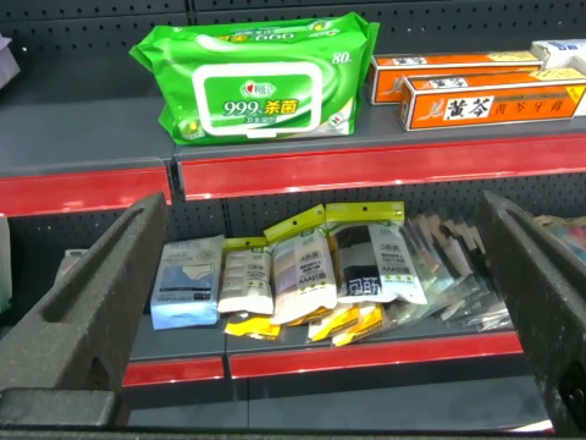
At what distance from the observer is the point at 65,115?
1.548 feet

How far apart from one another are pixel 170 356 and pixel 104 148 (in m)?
0.41

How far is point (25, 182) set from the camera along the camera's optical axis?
39.2 centimetres

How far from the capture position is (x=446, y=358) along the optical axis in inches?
27.83

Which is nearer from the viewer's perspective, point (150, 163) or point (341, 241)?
point (150, 163)

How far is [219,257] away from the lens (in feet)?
2.56

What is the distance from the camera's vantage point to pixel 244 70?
345 millimetres

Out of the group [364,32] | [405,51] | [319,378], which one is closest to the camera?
[364,32]

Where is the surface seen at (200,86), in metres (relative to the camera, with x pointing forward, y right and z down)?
(0.354, -0.081, -0.118)

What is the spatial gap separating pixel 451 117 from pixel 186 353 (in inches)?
21.82

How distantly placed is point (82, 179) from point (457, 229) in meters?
0.71

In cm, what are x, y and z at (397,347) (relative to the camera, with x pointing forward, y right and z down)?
(69.2, 17.9, 21.9)

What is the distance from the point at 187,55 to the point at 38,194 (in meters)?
0.21

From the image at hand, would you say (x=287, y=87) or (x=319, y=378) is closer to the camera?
(x=287, y=87)

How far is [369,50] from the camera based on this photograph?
353mm

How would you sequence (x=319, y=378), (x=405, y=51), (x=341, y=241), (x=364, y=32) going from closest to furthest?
(x=364, y=32) < (x=405, y=51) < (x=341, y=241) < (x=319, y=378)

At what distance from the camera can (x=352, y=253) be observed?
28.53 inches

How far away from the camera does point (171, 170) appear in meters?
0.40

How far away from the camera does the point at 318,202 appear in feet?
2.76

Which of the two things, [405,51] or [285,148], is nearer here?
[285,148]

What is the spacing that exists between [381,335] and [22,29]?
0.72 meters

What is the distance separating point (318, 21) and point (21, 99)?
0.39 meters

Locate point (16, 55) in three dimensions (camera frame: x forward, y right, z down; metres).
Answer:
(0.586, -0.406, -0.241)
